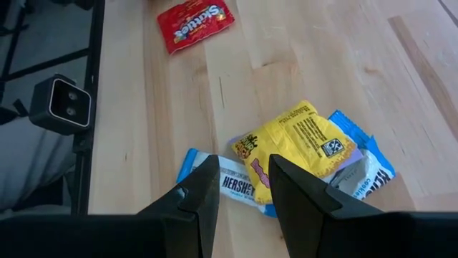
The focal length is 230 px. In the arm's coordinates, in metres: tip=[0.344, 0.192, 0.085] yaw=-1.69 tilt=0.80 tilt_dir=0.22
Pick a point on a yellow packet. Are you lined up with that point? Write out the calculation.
Yellow packet: pixel (297, 140)
Where the gripper would land, going straight down: (277, 190)
Gap right in the picture ~ 0.020 m
Gap up in the picture ~ 0.031 m
Picture right, in the arm's axes = (cos(yaw), sin(yaw)) = (cos(-1.69), sin(-1.69)) = (-0.119, -0.993)
Picture up, in the arm's axes = (-sin(yaw), cos(yaw)) = (0.993, -0.119)
Move = gap right * picture right + gap up * picture up = 0.020 * (-0.119, -0.993) + 0.031 * (0.993, -0.119) = (0.028, -0.024) m
Goal = tip + move = (0.344, 0.192) + (0.028, -0.024) = (0.372, 0.168) m
Length of the move = sqrt(0.028**2 + (-0.024)**2) = 0.037 m
Lined up (within 0.02 m)? 0.037 >= 0.02, so no
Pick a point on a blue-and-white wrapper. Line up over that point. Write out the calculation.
Blue-and-white wrapper: pixel (232, 182)
Where the gripper would land, going straight down: (277, 190)
Gap right in the picture ~ -0.031 m
Gap up in the picture ~ 0.005 m
Picture right, in the arm's axes = (cos(yaw), sin(yaw)) = (cos(-1.69), sin(-1.69)) = (-0.119, -0.993)
Picture up, in the arm's axes = (-sin(yaw), cos(yaw)) = (0.993, -0.119)
Move = gap right * picture right + gap up * picture up = -0.031 * (-0.119, -0.993) + 0.005 * (0.993, -0.119) = (0.009, 0.030) m
Goal = tip + move = (0.344, 0.192) + (0.009, 0.030) = (0.353, 0.222) m
Length of the move = sqrt(0.009**2 + 0.030**2) = 0.031 m
Lined up before the move (within 0.02 m)? 0.031 >= 0.02, so no
